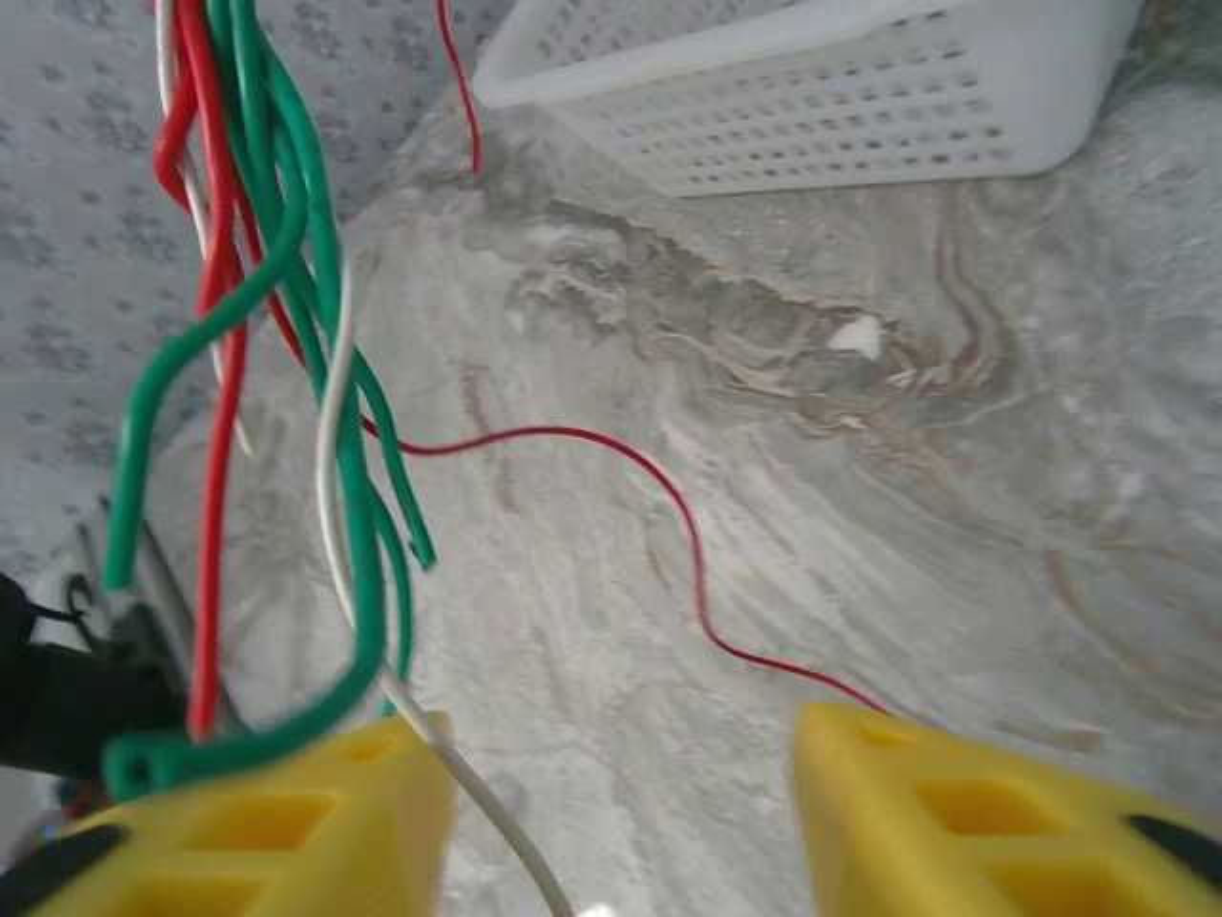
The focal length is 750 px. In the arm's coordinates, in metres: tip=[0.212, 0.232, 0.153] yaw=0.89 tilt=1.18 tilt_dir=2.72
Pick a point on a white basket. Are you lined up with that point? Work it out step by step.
White basket: at (711, 96)
Spot straight below the gripper: (921, 883)
Gap right in the image ≈ 0.012 m, ignoring height (the point only appears left of the landing spot because of the viewpoint)
Gap up in the image ≈ 0.240 m
Image right, in the arm's axes = (cos(yaw), sin(yaw)) = (cos(0.89), sin(0.89)) = (0.629, 0.777)
Image up, in the arm's axes = (-sin(yaw), cos(yaw)) = (-0.777, 0.629)
Move = gap right × image right + gap up × image up = 0.012 × (0.629, 0.777) + 0.240 × (-0.777, 0.629) = (-0.179, 0.160) m
Target = tip + move = (0.212, 0.232) + (-0.179, 0.160) = (0.033, 0.392) m
Length of the move = √((-0.179)² + 0.160²) = 0.240 m
Lined up (within 0.02 m)? 0.240 ≥ 0.02, so no
